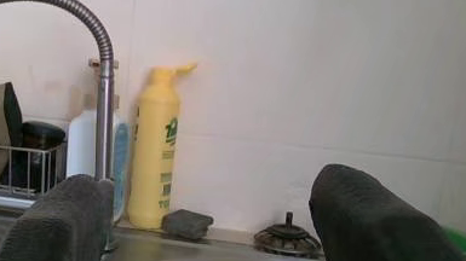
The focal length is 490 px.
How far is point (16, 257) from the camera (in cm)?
6.5
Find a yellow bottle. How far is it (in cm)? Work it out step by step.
Position in the image: (150, 179)
Edges: (139, 226), (170, 69)
Apparent span = √((170 - 139)² + (226 - 69)²) = 160 px
Physical span ≈ 18.5 cm
Distance from the camera = focal length × physical span / apparent span = 490 × 18.5 / 160 = 56.7 cm
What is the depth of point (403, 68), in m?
0.56
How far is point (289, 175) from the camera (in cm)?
59.3
